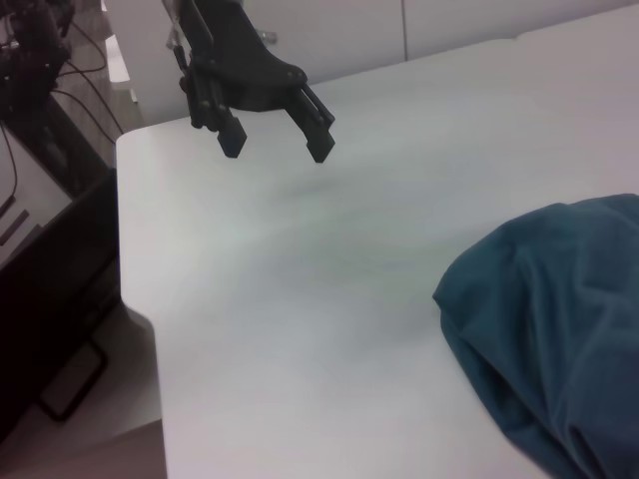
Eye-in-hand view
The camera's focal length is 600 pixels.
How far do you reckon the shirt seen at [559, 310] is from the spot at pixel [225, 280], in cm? ~28.6cm
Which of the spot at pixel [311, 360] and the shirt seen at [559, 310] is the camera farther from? the spot at pixel [311, 360]
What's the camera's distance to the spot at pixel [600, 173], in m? ~0.571m
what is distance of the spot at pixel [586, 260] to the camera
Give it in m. ~0.351m
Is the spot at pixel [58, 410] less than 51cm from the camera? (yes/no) no
